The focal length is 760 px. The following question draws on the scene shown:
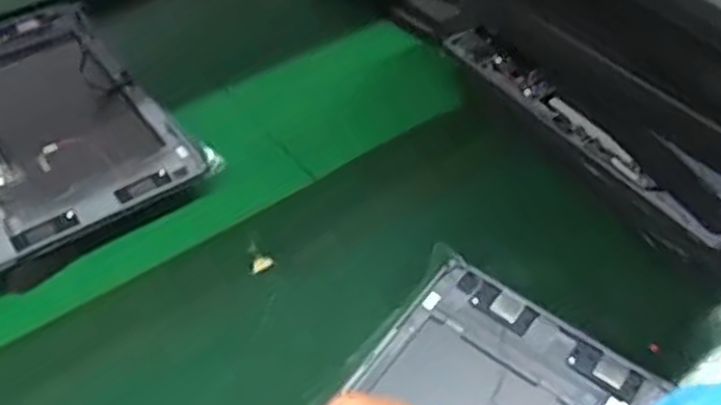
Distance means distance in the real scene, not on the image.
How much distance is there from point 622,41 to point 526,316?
0.18m

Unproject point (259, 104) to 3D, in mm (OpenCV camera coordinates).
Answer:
(-80, -80, 610)

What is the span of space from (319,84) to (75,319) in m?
0.25

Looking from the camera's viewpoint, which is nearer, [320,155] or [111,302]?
[111,302]

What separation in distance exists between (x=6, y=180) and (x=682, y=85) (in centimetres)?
43.6

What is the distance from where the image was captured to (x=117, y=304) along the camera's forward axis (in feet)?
1.56

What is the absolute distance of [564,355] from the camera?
0.43 metres

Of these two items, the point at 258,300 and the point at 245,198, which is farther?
the point at 245,198

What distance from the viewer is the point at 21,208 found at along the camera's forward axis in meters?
0.50

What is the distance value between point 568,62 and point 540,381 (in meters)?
0.22

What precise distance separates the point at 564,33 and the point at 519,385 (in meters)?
0.23

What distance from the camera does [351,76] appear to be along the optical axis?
1.976ft

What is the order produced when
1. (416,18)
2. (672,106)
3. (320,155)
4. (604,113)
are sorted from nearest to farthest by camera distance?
1. (672,106)
2. (604,113)
3. (320,155)
4. (416,18)

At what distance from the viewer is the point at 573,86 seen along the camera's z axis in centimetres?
53.1

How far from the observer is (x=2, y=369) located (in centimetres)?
44.5

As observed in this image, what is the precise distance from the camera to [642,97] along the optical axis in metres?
0.48

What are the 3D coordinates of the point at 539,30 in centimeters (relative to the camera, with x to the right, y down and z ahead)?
(12.7, -12.2, 52.3)

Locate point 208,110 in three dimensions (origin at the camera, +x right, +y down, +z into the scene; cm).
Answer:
(-12.1, -7.5, 61.3)

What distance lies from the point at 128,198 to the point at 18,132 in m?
0.11

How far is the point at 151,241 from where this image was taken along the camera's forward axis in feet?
1.77

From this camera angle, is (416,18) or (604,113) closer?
(604,113)

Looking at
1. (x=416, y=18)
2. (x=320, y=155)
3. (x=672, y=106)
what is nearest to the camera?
(x=672, y=106)

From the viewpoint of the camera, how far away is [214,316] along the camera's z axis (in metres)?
0.48
